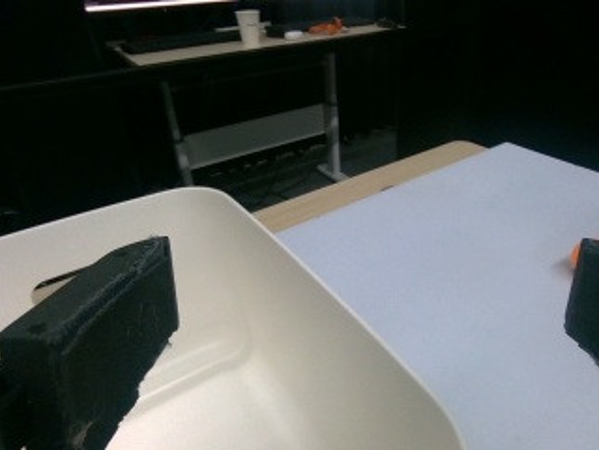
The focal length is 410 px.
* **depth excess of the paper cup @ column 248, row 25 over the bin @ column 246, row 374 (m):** 0.92
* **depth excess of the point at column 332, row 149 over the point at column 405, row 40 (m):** 0.51
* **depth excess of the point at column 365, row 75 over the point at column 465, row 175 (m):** 1.73
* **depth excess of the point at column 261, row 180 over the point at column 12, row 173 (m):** 0.66
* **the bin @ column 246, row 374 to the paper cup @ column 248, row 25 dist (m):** 1.18
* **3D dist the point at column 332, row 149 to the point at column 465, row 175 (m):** 1.46
